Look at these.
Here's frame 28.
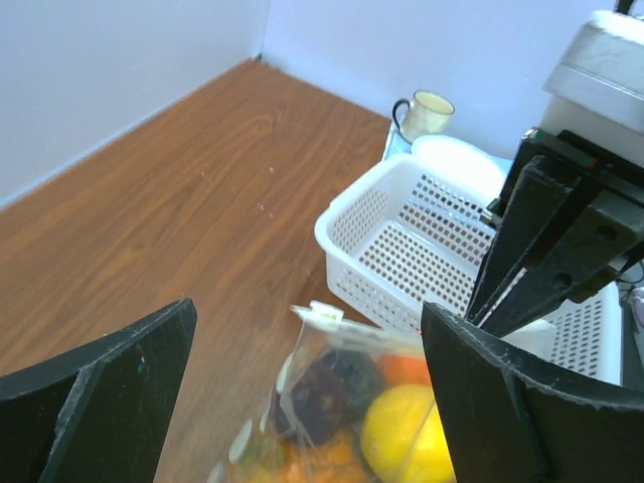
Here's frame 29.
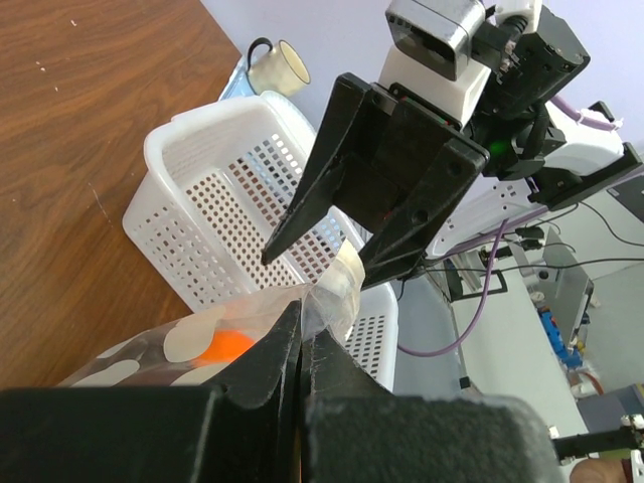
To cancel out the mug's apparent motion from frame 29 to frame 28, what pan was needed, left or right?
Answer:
Right.
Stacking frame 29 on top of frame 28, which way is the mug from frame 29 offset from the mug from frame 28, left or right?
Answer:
Left.
